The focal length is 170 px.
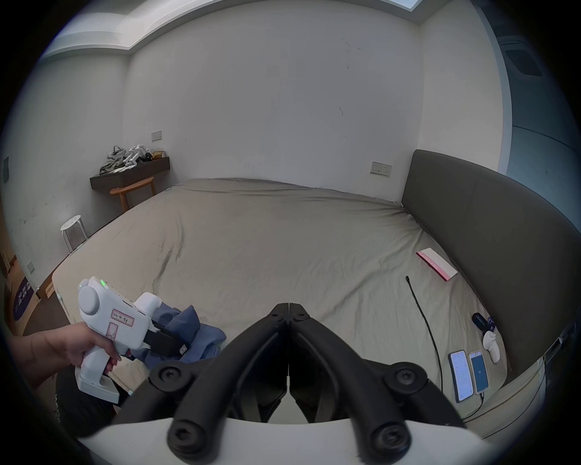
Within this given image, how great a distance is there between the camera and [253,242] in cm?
65.9

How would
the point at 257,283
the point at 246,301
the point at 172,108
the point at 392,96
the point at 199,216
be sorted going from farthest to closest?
the point at 172,108 → the point at 392,96 → the point at 199,216 → the point at 257,283 → the point at 246,301

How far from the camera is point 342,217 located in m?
0.92

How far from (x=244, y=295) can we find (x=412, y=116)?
64.33 inches

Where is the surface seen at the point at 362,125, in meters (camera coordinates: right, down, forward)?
(0.542, -0.817, 1.065)

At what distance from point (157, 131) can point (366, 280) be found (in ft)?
7.14

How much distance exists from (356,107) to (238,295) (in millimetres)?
1402

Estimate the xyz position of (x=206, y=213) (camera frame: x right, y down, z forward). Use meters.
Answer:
(-0.448, -0.103, 0.840)

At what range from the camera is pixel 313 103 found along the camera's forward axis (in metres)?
1.04

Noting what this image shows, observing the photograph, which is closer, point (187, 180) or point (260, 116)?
point (260, 116)

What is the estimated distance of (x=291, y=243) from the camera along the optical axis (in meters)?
0.68

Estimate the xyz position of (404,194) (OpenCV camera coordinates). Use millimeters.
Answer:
(946, -316, 1203)

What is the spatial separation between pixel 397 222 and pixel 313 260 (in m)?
0.70

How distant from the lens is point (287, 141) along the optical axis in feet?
4.00

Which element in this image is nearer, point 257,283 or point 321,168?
point 257,283

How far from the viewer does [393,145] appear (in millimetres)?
1092

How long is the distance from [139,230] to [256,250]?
643 millimetres

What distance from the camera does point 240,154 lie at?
1310 millimetres

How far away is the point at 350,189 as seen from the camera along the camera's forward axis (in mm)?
1339

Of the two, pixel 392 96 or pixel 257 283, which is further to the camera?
pixel 392 96

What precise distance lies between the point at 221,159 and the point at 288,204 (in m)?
0.83

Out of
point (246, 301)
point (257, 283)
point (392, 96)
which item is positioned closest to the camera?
point (246, 301)

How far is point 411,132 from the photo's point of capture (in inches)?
39.31
